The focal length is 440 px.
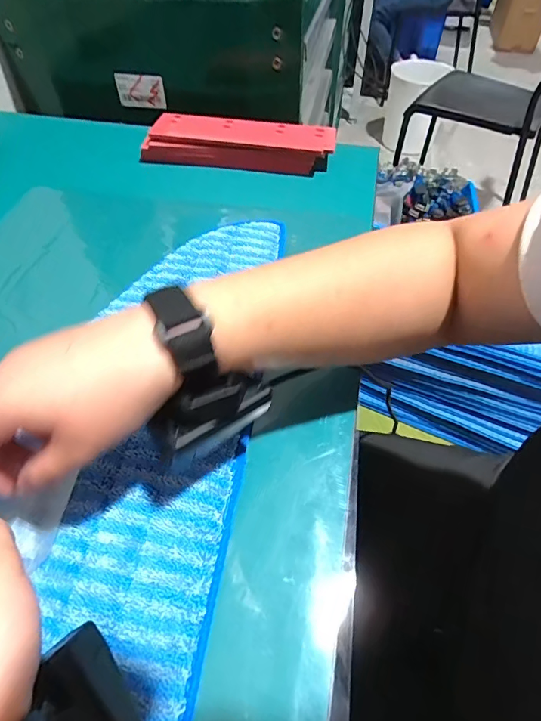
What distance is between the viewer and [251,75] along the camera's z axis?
653 mm

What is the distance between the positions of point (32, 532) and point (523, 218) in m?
0.341

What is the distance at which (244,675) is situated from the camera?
0.230m

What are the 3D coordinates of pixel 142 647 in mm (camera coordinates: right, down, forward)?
(-66, 147, 225)

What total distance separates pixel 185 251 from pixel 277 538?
0.919 feet

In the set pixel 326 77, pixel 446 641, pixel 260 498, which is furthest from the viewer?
pixel 326 77

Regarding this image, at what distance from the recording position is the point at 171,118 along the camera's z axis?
585mm

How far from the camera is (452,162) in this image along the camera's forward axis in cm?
228.4

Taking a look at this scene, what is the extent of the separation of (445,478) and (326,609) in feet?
0.792

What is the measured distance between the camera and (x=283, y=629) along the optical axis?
0.244 metres

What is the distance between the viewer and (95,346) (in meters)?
0.213

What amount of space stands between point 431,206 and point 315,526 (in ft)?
4.392

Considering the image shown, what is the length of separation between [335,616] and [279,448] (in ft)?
0.353

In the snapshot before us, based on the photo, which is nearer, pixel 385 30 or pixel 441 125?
pixel 441 125

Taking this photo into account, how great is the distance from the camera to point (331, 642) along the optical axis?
0.792 feet

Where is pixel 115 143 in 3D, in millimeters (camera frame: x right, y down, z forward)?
(-220, -308, 621)

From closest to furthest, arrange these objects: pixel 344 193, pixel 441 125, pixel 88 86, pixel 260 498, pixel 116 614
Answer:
1. pixel 116 614
2. pixel 260 498
3. pixel 344 193
4. pixel 88 86
5. pixel 441 125

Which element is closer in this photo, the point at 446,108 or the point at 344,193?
the point at 344,193

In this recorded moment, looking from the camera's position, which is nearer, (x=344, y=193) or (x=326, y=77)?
(x=344, y=193)

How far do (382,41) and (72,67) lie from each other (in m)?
2.223

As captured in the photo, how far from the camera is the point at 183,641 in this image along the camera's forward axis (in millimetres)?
230

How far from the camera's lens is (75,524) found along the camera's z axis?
0.264m

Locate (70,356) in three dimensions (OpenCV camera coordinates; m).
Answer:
(-0.096, -0.002, 0.209)
